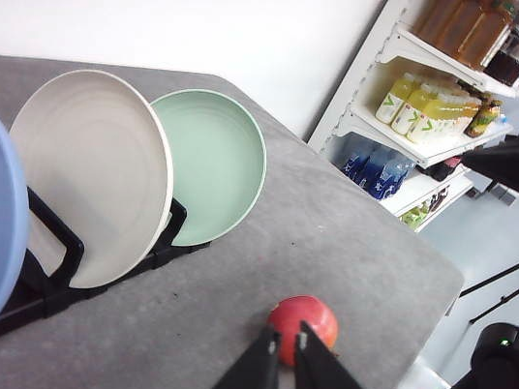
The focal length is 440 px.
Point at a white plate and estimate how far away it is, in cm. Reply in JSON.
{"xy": [90, 139], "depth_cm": 44.2}
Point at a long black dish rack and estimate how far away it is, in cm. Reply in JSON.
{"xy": [40, 295], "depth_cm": 40.3}
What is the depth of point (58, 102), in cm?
44.3
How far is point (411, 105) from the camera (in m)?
1.676
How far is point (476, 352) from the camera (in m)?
0.551
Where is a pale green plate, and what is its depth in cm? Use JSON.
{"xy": [214, 137], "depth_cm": 57.6}
